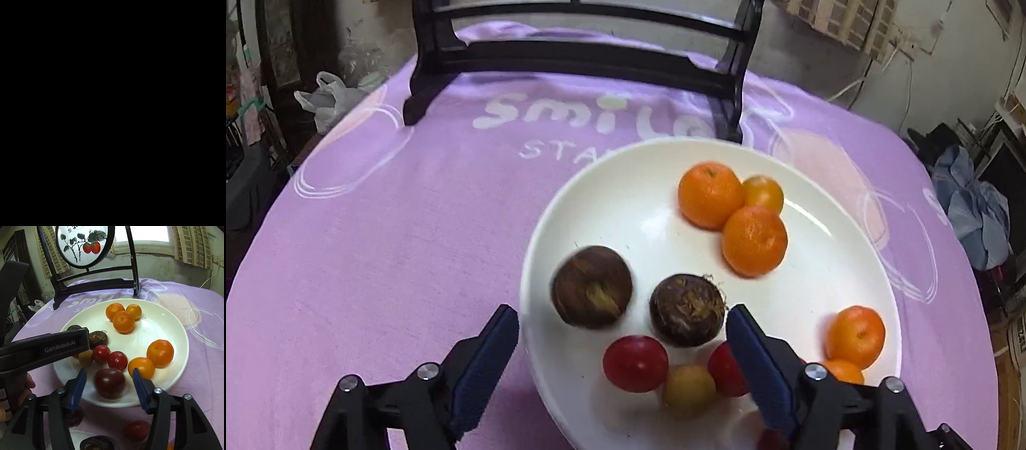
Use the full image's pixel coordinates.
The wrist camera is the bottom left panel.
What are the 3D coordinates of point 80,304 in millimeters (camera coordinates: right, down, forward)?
(-113, -125, 362)

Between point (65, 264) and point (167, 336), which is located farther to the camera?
point (65, 264)

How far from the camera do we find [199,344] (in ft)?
0.537

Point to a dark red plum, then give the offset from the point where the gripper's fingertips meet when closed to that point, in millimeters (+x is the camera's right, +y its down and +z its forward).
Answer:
[109, 384], offset (-1, 9, -14)

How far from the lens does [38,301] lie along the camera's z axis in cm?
92.6

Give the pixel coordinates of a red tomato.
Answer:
(136, 430)

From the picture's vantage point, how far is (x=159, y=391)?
0.234 feet

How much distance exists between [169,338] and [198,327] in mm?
93

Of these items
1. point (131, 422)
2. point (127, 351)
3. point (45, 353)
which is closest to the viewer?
point (45, 353)

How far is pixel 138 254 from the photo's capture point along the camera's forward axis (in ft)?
2.211

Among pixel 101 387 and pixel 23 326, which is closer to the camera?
pixel 101 387

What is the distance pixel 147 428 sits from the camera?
0.090 m

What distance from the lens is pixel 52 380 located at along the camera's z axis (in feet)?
0.577

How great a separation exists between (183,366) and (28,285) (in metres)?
1.664

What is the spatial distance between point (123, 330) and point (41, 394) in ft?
0.704

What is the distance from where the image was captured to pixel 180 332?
6.64 inches

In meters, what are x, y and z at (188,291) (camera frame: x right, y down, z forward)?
(0.292, -0.182, 0.298)

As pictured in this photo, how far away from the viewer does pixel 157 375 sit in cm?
14.2

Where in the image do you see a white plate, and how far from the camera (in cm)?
[161,322], 21.7 cm

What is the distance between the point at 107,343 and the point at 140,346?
0.064m
